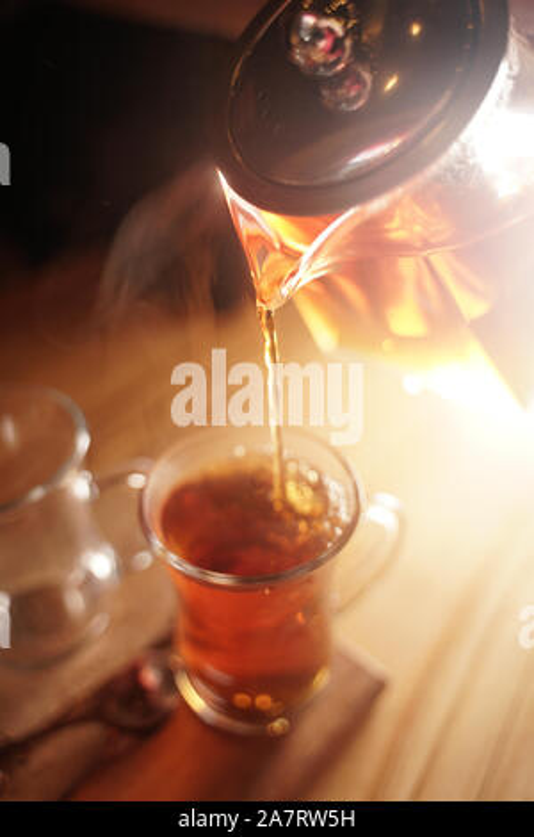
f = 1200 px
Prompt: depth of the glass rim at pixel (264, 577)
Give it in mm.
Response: Around 409 millimetres.

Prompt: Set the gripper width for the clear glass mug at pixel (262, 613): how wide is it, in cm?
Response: Around 7.5 centimetres.

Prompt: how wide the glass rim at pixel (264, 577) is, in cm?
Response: Around 7.5 centimetres.

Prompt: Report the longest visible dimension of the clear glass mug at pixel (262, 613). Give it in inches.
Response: Around 4.5 inches.

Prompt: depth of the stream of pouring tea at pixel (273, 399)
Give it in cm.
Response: Around 42.3 centimetres.

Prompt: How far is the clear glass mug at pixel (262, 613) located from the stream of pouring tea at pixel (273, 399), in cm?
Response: Around 7.8 centimetres.

